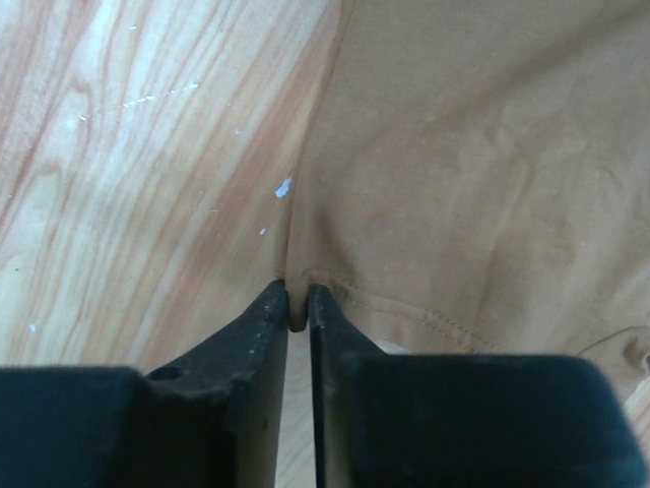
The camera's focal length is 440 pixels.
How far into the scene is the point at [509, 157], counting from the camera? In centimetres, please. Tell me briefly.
The distance between the lens and the point at [509, 157] is 15.1 cm.
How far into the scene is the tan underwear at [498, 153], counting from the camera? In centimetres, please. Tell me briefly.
The distance between the lens and the tan underwear at [498, 153] is 15.0 cm.
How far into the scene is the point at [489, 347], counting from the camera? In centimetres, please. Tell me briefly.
The distance between the lens and the point at [489, 347] is 17.4 cm.
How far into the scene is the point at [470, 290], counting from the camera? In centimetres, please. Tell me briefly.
The distance between the lens and the point at [470, 290] is 16.5 cm.
